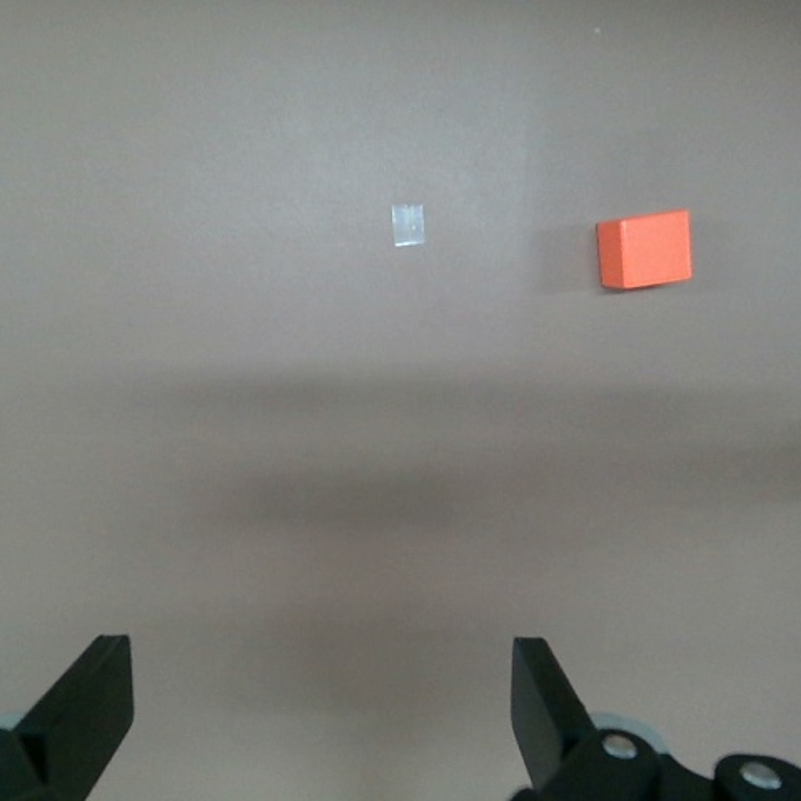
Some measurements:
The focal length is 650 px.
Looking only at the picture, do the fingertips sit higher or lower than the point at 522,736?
higher

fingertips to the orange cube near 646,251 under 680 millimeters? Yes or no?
yes

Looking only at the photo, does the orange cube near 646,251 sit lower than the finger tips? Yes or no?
no

